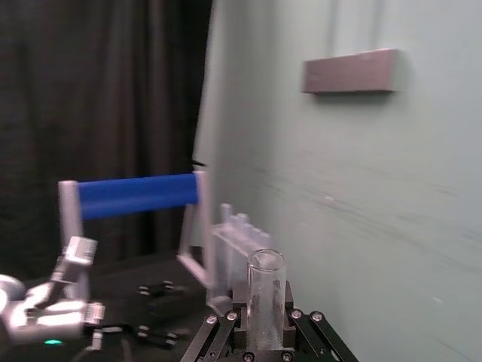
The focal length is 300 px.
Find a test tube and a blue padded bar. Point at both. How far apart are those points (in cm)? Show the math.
Test tube: pixel (272, 284), depth ≈ 14.0 cm
Blue padded bar: pixel (111, 197), depth ≈ 61.2 cm
Gap across the image ≈ 28.9 cm
Depth gap = 61.2 - 14.0 = 47.2 cm
Straight-line distance = √(gap across the image² + depth gap²) = √(28.9² + 47.2²) = 55.3 cm
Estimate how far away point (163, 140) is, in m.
1.10
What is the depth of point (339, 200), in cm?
80.9
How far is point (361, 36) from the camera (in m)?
0.71
